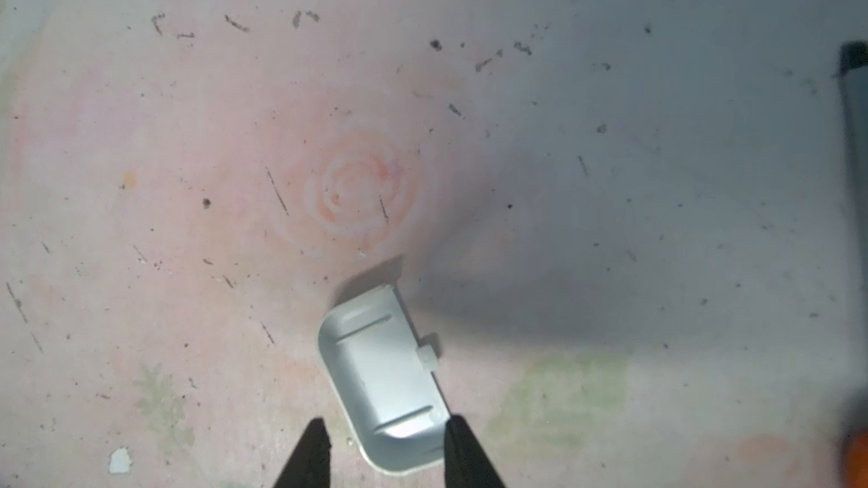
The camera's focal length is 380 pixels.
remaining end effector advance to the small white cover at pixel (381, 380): 3.3 centimeters
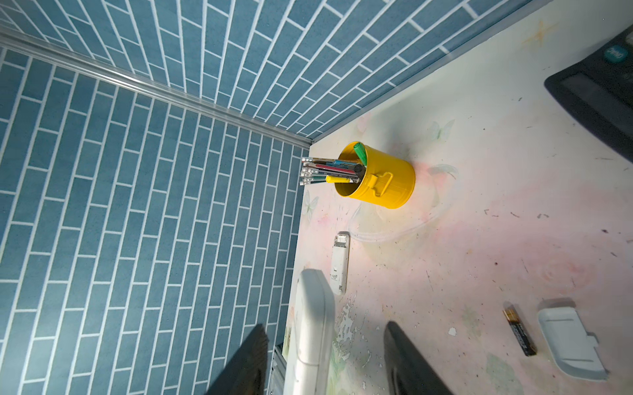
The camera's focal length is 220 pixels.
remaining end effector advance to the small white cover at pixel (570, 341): 7.4 centimeters
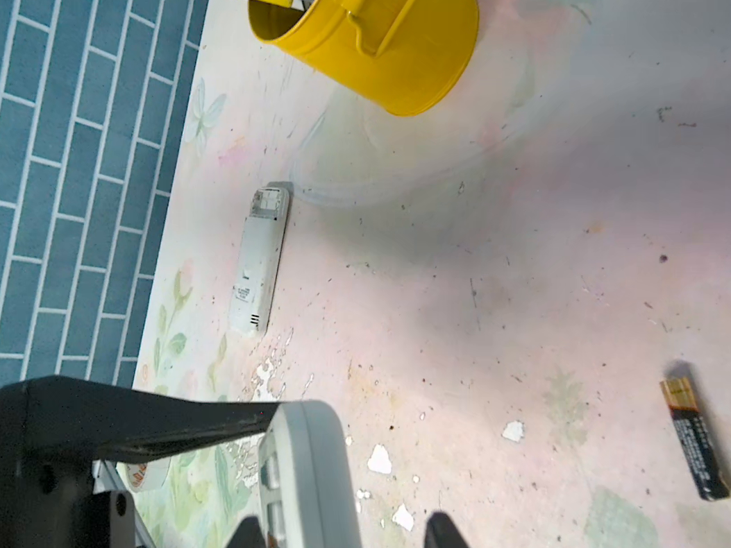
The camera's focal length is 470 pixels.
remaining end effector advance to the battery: 7.4 centimeters
